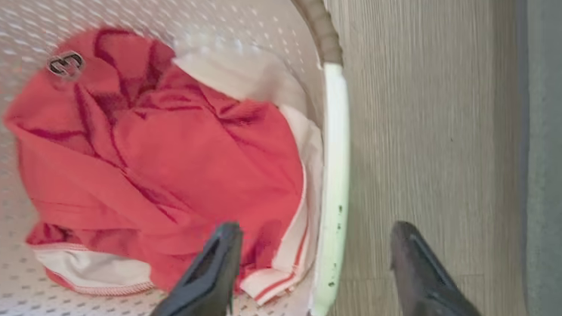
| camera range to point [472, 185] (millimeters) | 298 |
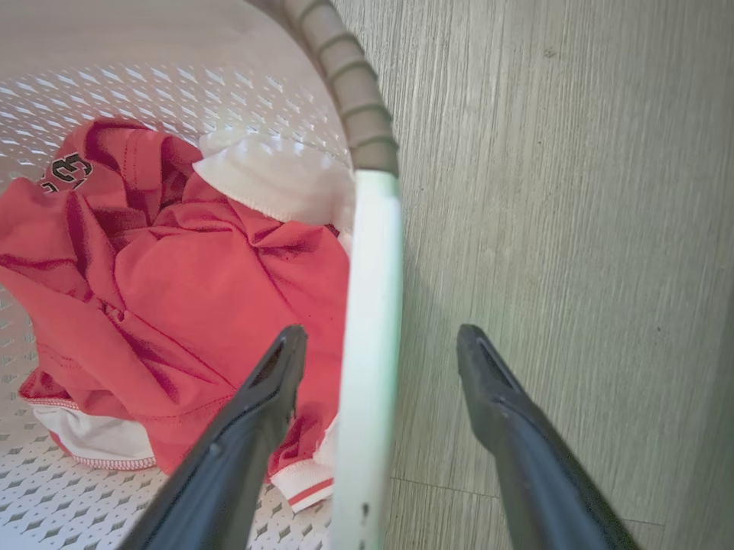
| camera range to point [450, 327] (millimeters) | 230 |
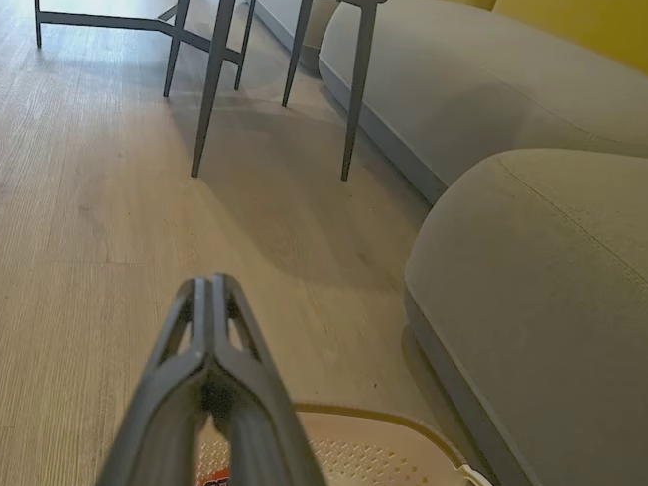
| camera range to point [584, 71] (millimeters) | 1119 |
